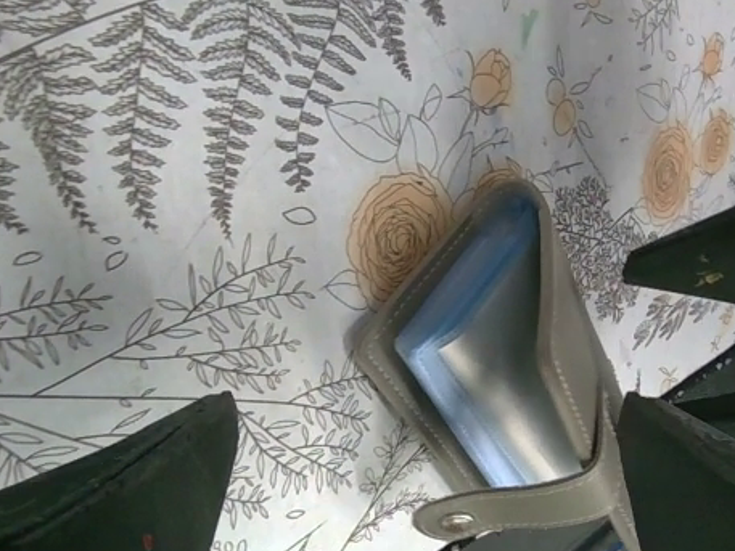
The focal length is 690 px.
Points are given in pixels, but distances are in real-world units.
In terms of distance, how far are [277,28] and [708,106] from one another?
21.3 cm

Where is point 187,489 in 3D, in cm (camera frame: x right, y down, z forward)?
(-3.1, 3.7, 12.1)

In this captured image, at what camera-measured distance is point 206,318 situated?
16.9cm

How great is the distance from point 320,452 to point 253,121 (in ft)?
0.302

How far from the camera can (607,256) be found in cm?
26.8

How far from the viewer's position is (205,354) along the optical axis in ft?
0.557

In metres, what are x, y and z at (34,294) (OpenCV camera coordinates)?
(-0.066, 0.004, 0.145)

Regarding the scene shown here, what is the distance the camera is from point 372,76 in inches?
7.30

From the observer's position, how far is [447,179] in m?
0.208

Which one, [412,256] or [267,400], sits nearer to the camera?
[267,400]

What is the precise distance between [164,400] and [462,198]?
0.104m

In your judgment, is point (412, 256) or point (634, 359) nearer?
point (412, 256)

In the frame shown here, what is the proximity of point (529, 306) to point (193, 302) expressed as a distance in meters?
0.096

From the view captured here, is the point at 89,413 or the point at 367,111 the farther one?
the point at 367,111

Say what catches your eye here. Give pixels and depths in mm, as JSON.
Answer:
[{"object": "card holder", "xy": [512, 367], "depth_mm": 202}]

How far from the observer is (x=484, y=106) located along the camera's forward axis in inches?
8.34

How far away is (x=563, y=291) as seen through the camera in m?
0.196

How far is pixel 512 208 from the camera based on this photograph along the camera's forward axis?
0.675 feet
